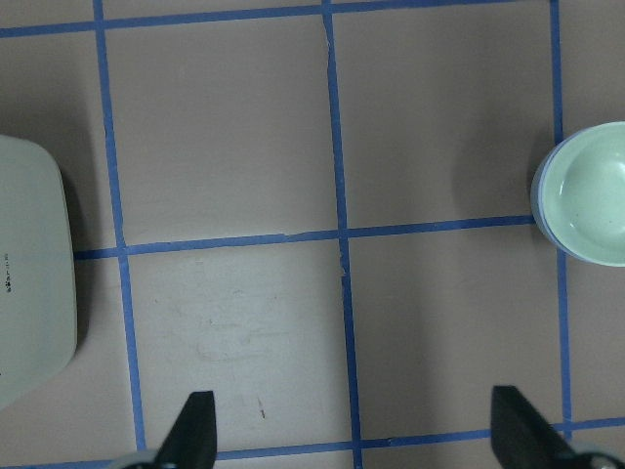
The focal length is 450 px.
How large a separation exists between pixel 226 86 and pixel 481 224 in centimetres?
31.1

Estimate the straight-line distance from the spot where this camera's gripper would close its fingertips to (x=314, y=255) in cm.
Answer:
33.2

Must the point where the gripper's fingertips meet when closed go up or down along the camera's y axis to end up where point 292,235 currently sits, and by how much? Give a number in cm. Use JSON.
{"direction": "up", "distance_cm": 5.8}

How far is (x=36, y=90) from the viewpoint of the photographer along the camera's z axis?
474 millimetres

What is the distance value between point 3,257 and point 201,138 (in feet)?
0.698

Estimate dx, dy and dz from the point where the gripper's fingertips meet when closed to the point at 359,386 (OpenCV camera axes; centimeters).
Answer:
(3.7, 10.8, 34.0)

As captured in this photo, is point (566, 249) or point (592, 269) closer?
point (566, 249)

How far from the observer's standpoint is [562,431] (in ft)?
1.665

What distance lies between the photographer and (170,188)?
483 millimetres

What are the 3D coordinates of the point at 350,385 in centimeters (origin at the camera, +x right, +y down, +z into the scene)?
(3.9, 16.5, 50.0)

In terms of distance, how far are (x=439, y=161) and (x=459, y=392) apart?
25.5 cm

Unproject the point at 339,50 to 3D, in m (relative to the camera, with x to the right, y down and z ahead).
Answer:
(0.026, -0.196, 0.477)

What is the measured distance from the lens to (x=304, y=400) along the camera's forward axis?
500mm

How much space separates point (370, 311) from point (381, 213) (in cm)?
10.7

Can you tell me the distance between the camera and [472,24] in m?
0.478

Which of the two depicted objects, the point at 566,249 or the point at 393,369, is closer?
the point at 566,249

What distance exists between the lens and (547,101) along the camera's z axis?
19.11 inches

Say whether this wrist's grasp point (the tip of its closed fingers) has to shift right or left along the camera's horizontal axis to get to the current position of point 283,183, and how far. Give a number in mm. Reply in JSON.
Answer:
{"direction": "left", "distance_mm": 46}

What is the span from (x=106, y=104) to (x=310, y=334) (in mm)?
327

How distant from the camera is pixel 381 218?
48.9cm

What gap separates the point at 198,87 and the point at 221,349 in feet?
0.923

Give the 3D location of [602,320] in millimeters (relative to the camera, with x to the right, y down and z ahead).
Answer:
(319, 94, 501)

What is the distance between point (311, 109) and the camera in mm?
480

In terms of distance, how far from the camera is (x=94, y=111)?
47.7 centimetres
